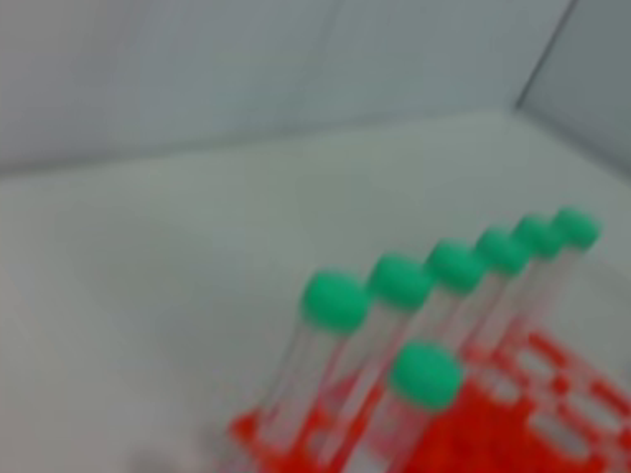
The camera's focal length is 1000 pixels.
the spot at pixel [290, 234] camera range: 57.3 cm
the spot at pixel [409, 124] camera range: 83.2 cm
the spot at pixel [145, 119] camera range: 57.8 cm
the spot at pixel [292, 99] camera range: 69.0 cm
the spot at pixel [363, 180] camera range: 68.8 cm
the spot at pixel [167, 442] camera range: 38.3 cm
